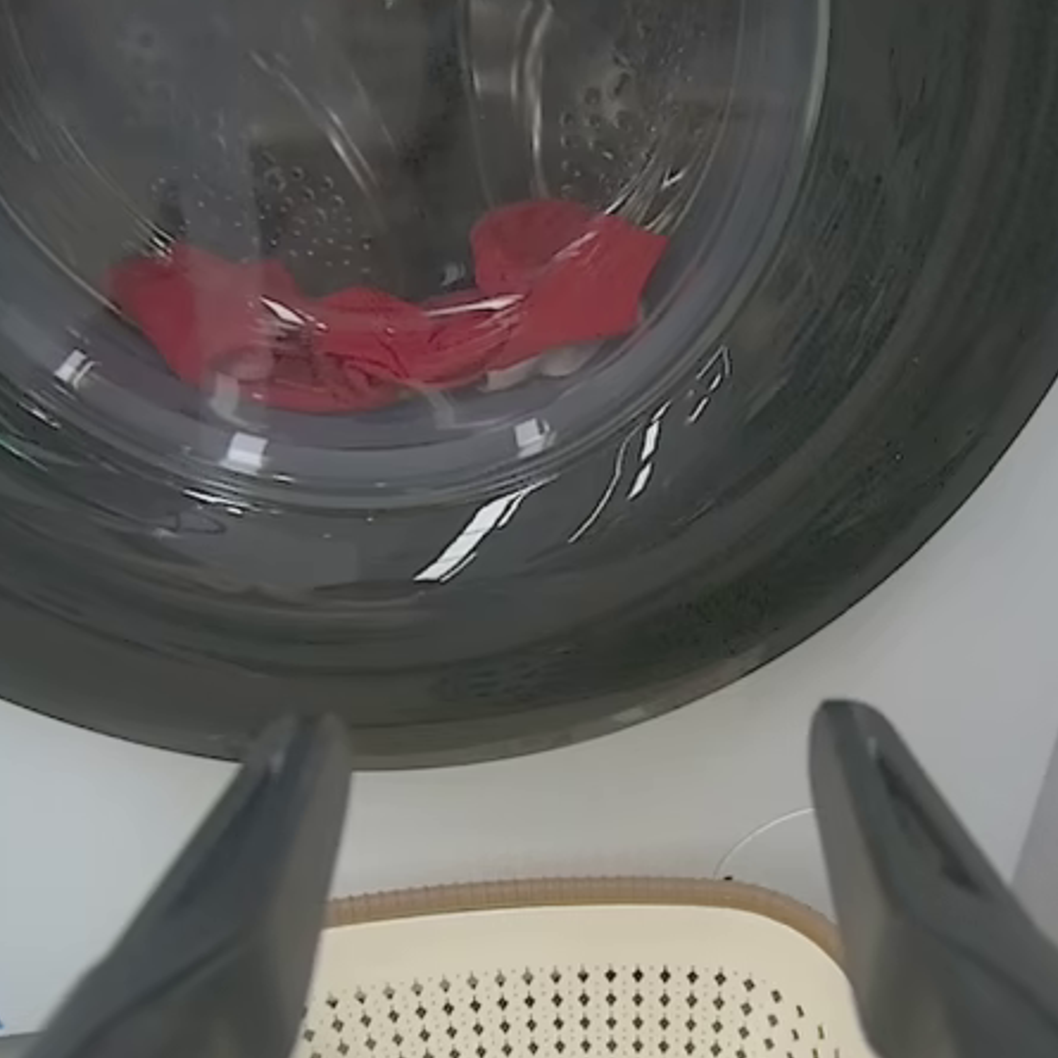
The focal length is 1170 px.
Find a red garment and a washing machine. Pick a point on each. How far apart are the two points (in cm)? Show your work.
Red garment: pixel (338, 353), depth: about 49.5 cm
Washing machine: pixel (32, 341), depth: about 44.0 cm
Difference in the image plane: about 10.5 cm
Depth difference = 49.5 - 44.0 = 5.5 cm
Straight-line distance = sqrt(difference in the image plane^2 + depth difference^2) = sqrt(10.5^2 + 5.5^2) = 11.9 cm
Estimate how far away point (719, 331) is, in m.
0.427
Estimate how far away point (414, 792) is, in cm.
56.6
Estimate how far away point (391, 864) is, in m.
0.595
